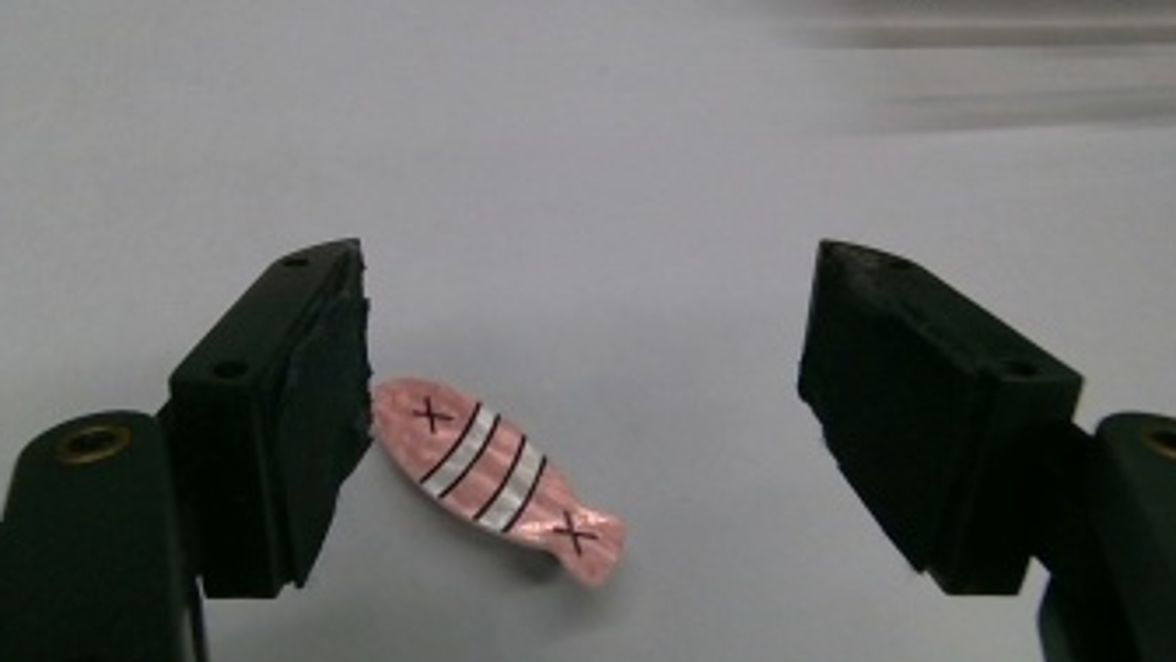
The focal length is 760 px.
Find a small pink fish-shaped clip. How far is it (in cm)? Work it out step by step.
Location: (463, 453)
Opposite edges: (466, 519), (523, 439)
Size in the image = √((523 − 466)² + (519 − 439)²) = 98 px
Physical size ≈ 1.9 cm
Distance = focal length × physical size / size in the image = 760 × 1.9 / 98 = 14.7 cm
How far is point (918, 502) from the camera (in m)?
0.082
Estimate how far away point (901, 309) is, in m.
0.086
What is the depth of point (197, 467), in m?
0.072
